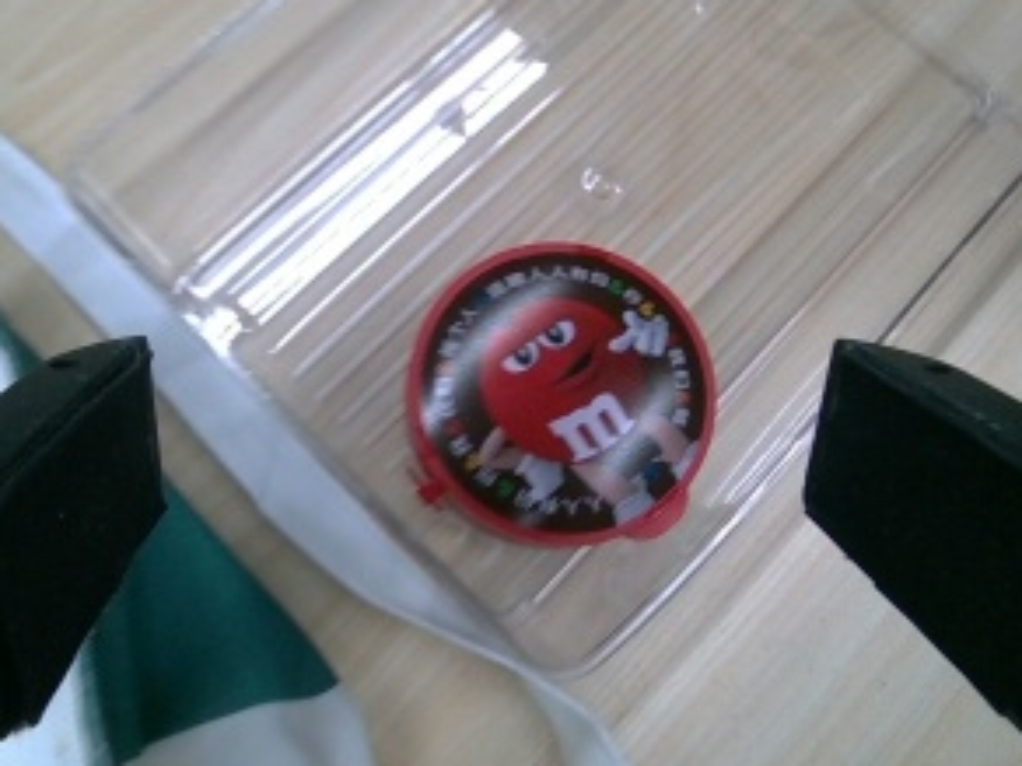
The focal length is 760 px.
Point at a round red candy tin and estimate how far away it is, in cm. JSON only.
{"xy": [561, 369], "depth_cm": 15.7}
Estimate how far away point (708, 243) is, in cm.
25.2
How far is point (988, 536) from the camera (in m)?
0.073
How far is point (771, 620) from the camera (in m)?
0.224
